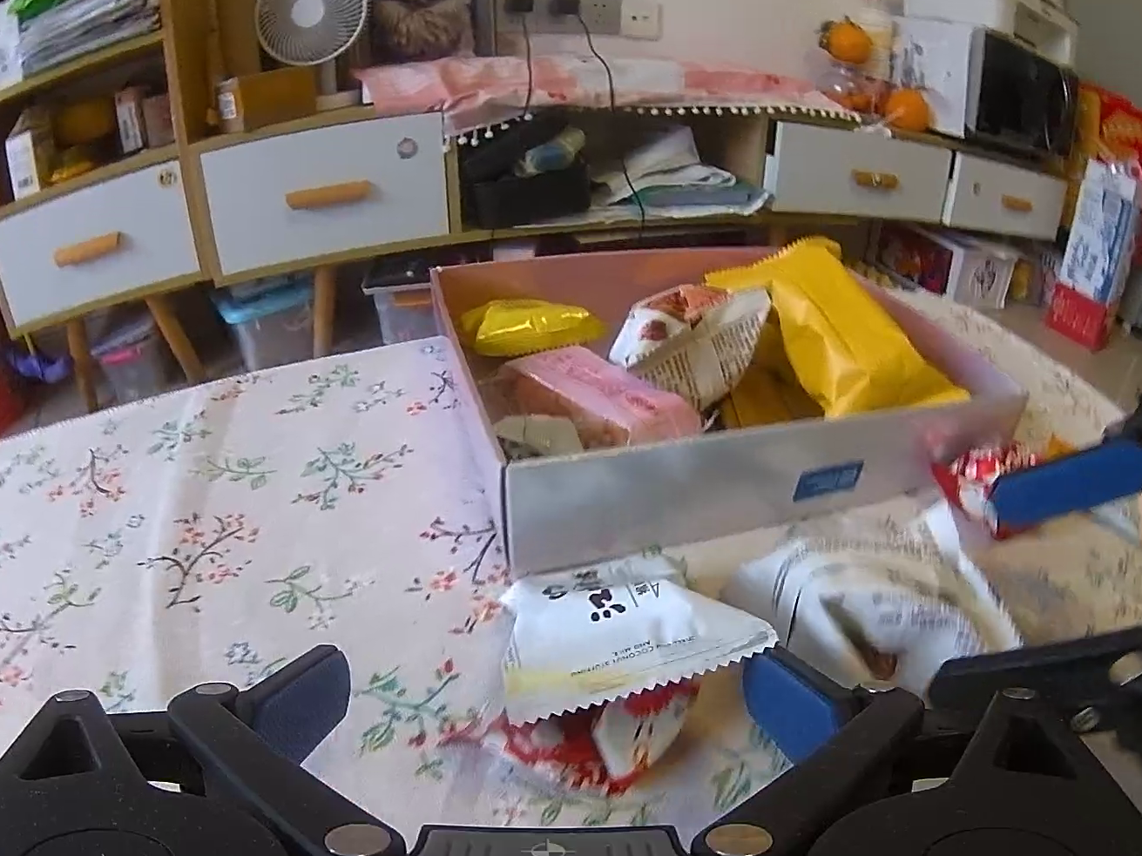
How far does the cream snack packet at (x=691, y=339) lie from the point of view of this shot, in cm? Leave out the unit.
26.8
The cream snack packet at (x=691, y=339) width, in cm? Leave out the unit.
5.6
I want to know how far the fan at (x=309, y=12) is from the camera. I need it in cm. Leave out the unit.
75.2
How far is the cream snack packet at (x=691, y=339) away from the white packet at (x=614, y=630), in cm? Leave out the unit.
15.7
